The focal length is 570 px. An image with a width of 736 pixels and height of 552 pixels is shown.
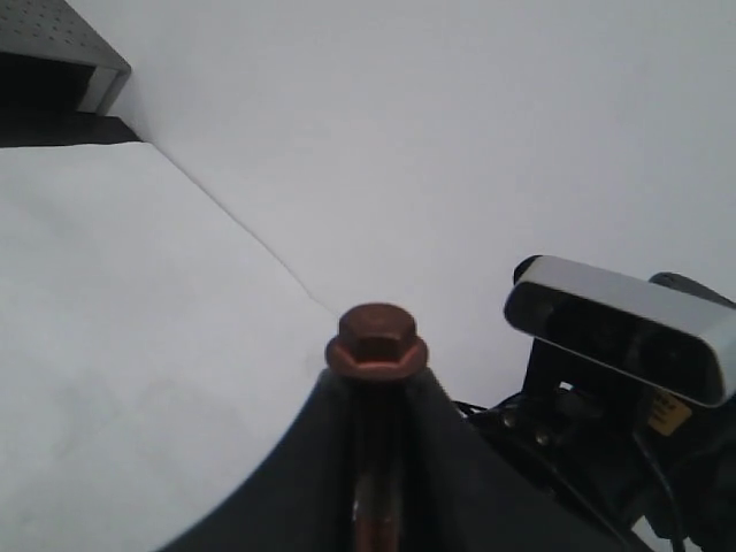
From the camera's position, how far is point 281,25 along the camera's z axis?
681 mm

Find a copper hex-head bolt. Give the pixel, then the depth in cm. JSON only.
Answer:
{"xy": [376, 343], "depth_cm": 10.1}

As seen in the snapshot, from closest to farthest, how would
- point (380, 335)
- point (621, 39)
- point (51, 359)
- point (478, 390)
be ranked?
1. point (380, 335)
2. point (51, 359)
3. point (621, 39)
4. point (478, 390)

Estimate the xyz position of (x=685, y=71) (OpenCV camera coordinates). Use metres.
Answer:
(0.300, -0.170, 0.544)

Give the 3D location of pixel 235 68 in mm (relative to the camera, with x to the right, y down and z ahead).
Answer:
(-168, -231, 718)

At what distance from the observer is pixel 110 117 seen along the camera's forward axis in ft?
2.57

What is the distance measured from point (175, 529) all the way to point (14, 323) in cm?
19.8

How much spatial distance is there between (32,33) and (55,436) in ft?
1.62

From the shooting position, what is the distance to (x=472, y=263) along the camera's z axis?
2.174 ft

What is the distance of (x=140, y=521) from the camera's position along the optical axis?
0.39m

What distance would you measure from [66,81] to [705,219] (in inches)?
28.92

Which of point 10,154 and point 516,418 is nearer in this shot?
point 516,418

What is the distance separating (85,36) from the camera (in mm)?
752

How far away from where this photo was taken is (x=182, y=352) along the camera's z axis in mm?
532

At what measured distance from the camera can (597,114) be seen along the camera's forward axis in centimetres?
57.9

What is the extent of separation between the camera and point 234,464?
475 mm

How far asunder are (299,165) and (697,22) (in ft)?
1.46

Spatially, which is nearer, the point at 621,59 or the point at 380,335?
the point at 380,335
